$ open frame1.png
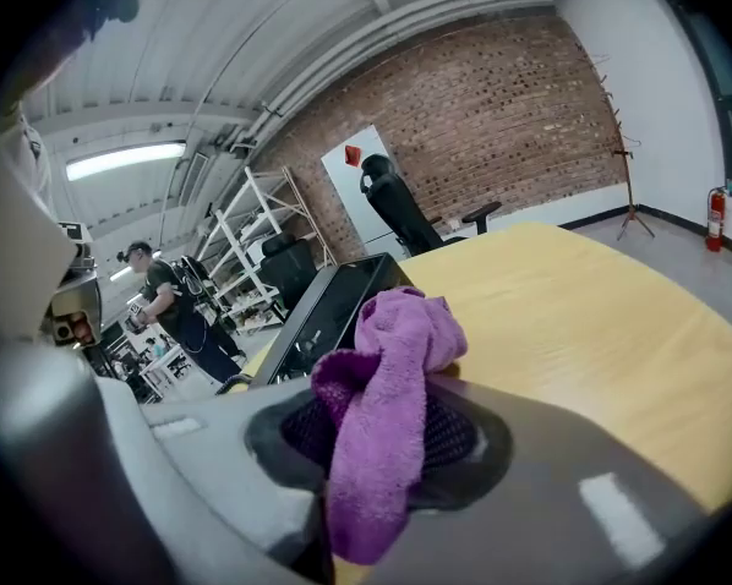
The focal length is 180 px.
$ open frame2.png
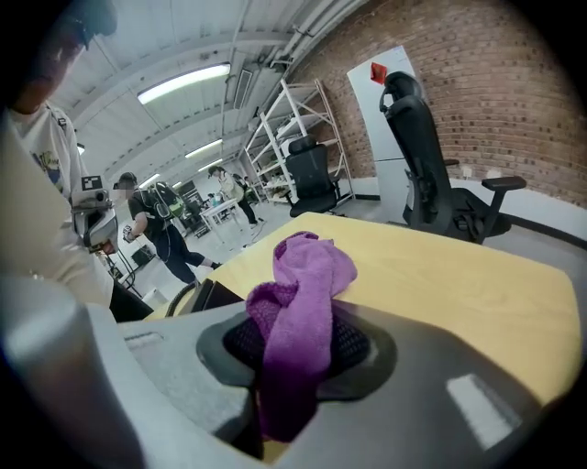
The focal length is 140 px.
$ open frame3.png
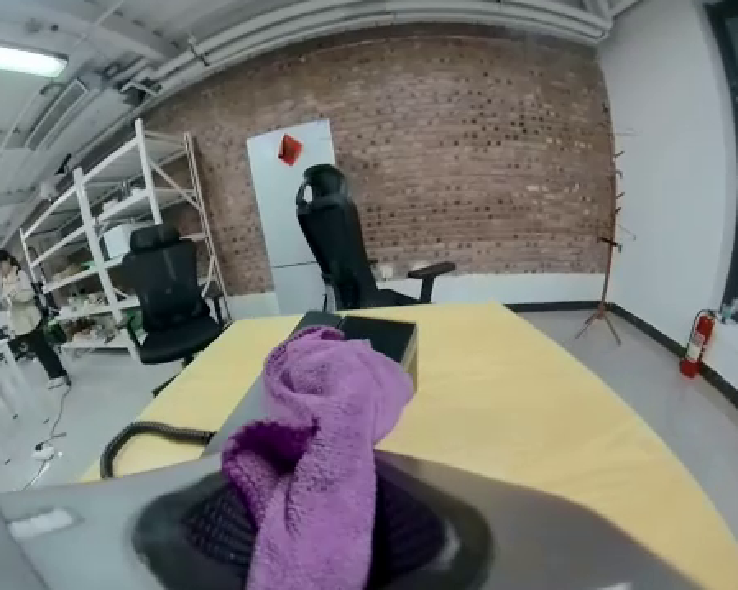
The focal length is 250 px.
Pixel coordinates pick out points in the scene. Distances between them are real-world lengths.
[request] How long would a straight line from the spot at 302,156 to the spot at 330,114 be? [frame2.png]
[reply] 0.92m
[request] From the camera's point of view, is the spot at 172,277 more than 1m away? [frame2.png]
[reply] Yes
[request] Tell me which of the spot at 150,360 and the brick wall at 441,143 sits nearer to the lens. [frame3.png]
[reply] The spot at 150,360
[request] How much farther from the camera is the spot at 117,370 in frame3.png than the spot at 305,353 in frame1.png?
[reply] 1.41m
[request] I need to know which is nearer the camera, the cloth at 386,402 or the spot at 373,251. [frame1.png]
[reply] The cloth at 386,402
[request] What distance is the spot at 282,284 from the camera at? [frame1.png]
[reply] 1.69m
